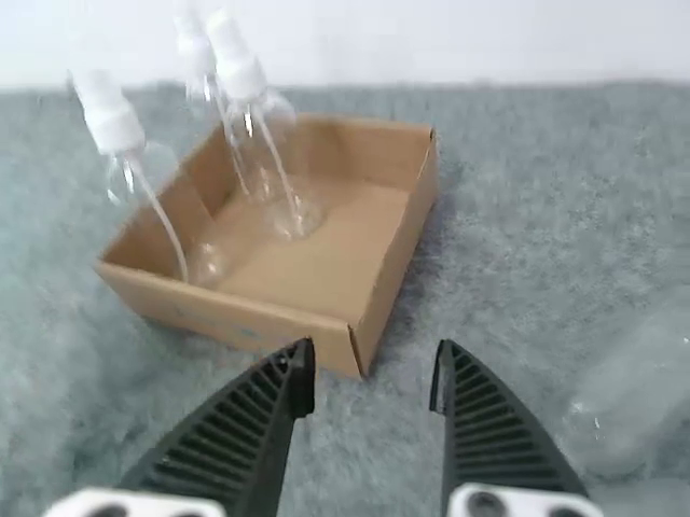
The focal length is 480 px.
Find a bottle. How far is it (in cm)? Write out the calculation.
Location: (260, 119)
Endpoints: (225, 134), (295, 114)
Span in pixels = sqrt((295 - 225)**2 + (134 - 114)**2) = 73 px
Actual span ~ 4.3 cm
Distance = focal length * actual span / span in pixels = 480 * 4.3 / 73 = 28.3 cm
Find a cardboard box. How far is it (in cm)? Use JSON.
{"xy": [327, 285], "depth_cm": 31.8}
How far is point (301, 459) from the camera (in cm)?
25.0
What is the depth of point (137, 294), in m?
0.288
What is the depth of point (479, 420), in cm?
9.6
